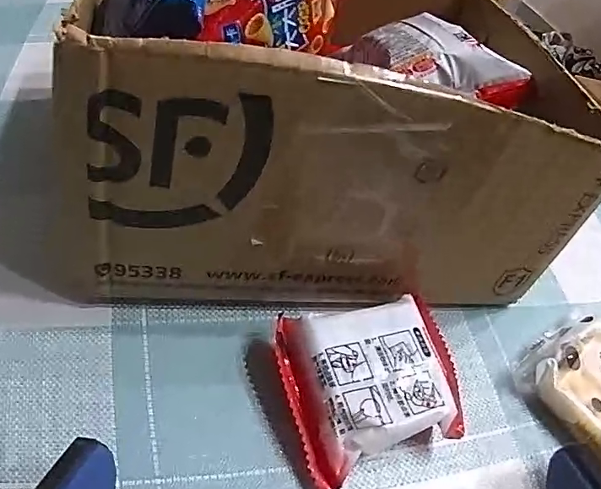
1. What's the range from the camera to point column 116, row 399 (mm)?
193
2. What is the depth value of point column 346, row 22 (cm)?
30.6
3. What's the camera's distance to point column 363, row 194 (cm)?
18.9
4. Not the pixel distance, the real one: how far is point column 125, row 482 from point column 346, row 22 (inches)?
11.0
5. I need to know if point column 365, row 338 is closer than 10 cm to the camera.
no
